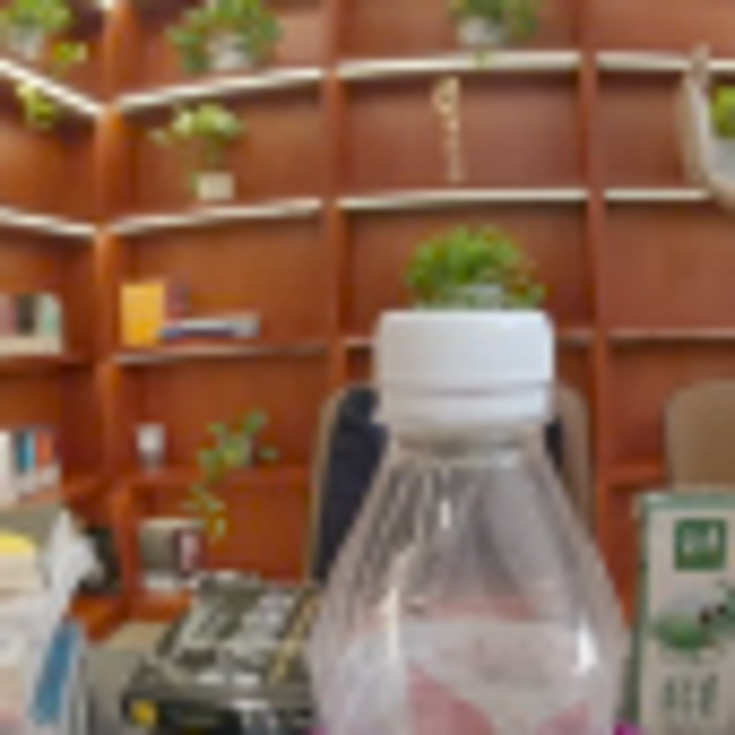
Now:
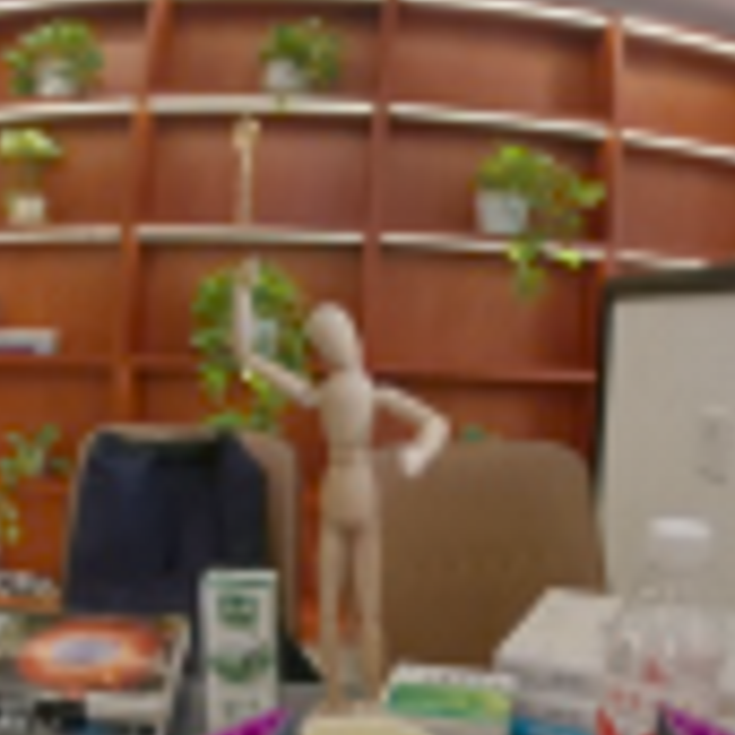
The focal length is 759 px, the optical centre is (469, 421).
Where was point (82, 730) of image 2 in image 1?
out of view
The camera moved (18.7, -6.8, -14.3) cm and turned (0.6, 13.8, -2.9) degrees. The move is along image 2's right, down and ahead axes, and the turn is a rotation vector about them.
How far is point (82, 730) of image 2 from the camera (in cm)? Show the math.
Same point in image 1: out of view, so can't triangulate
Depth by eye ≈ 45.3 cm
